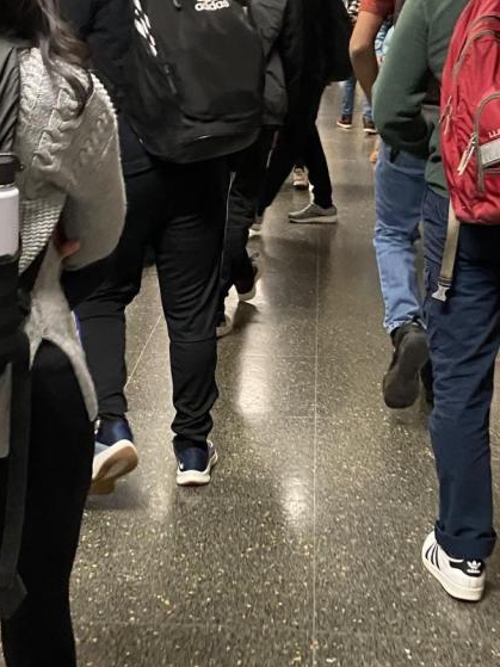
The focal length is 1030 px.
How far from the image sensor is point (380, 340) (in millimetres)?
3971

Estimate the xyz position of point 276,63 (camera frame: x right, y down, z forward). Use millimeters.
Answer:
(92, -948, 3586)

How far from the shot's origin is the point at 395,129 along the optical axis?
2.49 meters

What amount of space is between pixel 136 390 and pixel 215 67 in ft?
4.68

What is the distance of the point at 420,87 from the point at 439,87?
0.04m

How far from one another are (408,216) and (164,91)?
1.29 meters

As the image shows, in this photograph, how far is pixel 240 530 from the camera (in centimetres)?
262

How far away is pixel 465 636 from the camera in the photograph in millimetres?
2179

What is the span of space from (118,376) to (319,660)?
92cm

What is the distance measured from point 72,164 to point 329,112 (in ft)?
32.2

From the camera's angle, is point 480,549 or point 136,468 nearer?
point 480,549

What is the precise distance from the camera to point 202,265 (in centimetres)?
267

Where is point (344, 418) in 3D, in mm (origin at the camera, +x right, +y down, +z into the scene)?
(300, 270, 3289)

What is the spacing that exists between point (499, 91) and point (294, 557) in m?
1.19

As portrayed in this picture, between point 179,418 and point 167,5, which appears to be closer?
point 167,5

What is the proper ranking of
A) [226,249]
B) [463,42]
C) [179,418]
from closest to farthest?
[463,42] → [179,418] → [226,249]

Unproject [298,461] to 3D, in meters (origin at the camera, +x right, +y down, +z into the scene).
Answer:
(0.14, 0.37, 2.99)

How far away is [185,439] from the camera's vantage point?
2.85 metres

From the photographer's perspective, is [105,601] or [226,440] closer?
[105,601]

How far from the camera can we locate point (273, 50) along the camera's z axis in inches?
141

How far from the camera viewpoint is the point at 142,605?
2.29m

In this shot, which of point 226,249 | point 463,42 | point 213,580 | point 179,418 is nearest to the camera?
point 463,42

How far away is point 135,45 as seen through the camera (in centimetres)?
238
